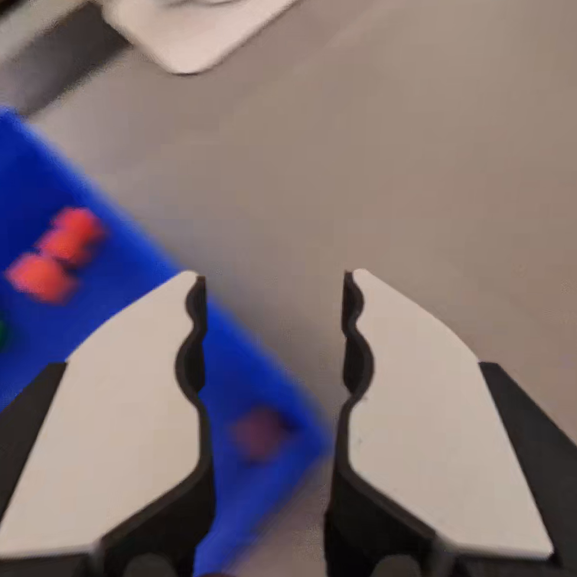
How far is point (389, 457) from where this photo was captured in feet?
0.238

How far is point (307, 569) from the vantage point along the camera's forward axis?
253mm

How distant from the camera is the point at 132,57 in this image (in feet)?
1.554

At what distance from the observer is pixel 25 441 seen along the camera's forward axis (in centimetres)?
7.4

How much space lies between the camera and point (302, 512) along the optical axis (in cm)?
26.6

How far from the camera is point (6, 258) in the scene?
372mm

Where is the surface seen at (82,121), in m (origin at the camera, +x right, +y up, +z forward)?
(-0.193, 0.154, 0.449)

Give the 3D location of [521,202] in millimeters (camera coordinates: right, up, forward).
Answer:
(154, 56, 322)

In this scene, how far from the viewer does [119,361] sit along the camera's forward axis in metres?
0.091

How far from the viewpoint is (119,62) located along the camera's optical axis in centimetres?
47.5

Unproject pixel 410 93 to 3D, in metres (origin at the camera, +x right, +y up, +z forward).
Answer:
(0.095, 0.152, 0.383)

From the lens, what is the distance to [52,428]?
76 millimetres

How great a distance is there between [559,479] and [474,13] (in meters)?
0.435
